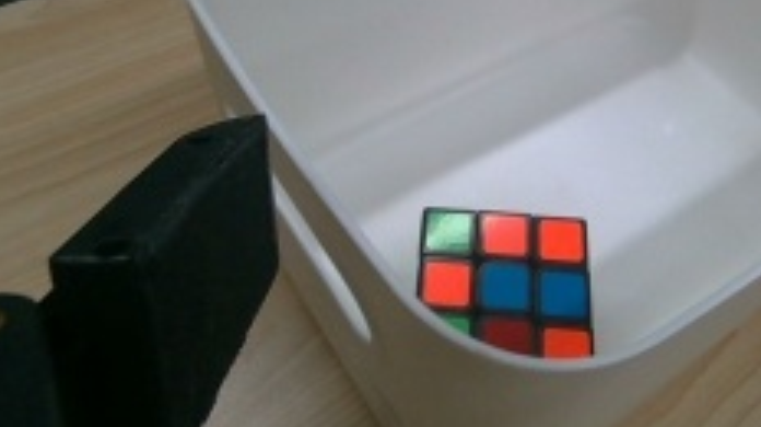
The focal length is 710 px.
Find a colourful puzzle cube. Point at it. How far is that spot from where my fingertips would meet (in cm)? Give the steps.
Where the fingertips would meet: pixel (520, 166), depth ≈ 11.4 cm
Colourful puzzle cube: pixel (503, 261), depth ≈ 23.5 cm
Forward = object depth - fingertip depth = 23.5 - 11.4 = 12.1 cm
Right of the fingertips ≈ 0.5 cm
Down from the fingertips ≈ 3.9 cm
Total distance = sqrt(forward^2 + right^2 + down^2) = sqrt(12.1^2 + 0.5^2 + 3.9^2) = 12.7 cm
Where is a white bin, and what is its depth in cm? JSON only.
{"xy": [523, 27], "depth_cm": 36.4}
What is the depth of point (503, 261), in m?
0.23
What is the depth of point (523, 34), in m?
0.37
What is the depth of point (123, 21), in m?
0.37
